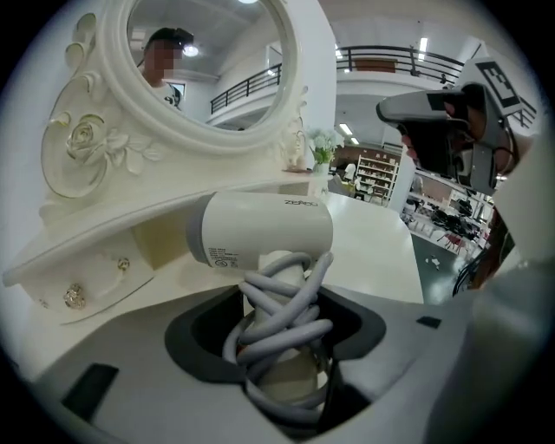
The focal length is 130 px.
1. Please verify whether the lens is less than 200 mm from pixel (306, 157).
No
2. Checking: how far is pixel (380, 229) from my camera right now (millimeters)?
323 mm
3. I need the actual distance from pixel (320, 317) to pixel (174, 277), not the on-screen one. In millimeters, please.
196 mm
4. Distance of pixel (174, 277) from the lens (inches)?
6.1 in
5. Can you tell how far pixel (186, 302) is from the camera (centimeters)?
6.5 cm
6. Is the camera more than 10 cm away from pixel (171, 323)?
No
